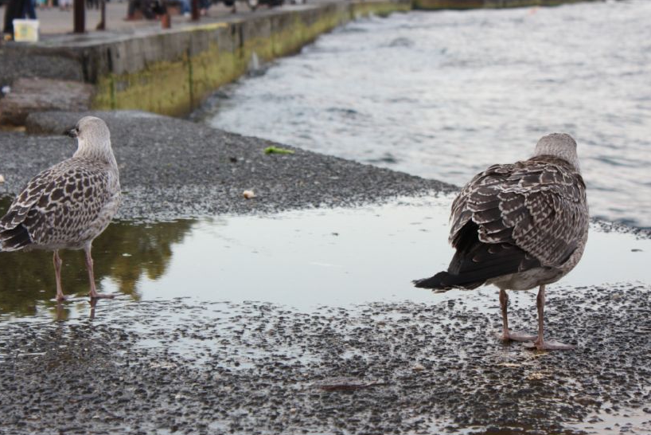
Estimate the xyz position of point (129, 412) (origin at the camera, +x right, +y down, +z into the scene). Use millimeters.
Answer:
(-702, 696, 3917)

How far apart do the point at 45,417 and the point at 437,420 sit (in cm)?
138

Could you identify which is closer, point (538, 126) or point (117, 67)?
point (117, 67)

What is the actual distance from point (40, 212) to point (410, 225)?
270 centimetres

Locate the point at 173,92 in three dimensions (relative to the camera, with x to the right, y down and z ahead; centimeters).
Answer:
(-240, -197, 1731)

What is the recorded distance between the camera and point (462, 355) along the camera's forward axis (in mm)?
4574

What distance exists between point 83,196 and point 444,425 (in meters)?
2.22

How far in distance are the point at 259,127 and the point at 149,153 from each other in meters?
7.98

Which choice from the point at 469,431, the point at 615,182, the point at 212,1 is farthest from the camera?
the point at 212,1

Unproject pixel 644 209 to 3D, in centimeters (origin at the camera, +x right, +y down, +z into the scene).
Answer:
(323, -9, 1123)

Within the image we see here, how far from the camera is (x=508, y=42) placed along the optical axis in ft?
144

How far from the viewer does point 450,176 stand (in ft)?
42.4

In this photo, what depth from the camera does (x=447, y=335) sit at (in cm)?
483

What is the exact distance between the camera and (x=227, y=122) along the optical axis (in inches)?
697

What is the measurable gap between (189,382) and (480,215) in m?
1.35

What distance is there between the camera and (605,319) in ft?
16.7

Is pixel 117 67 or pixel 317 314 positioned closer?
pixel 317 314

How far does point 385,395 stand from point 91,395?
1.09 meters

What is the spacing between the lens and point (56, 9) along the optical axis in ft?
127

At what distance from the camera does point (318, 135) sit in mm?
16569

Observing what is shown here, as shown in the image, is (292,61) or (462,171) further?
(292,61)

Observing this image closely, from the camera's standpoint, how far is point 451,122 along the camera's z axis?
18.6 meters

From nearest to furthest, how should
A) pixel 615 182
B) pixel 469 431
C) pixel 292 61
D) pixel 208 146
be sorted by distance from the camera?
pixel 469 431
pixel 208 146
pixel 615 182
pixel 292 61
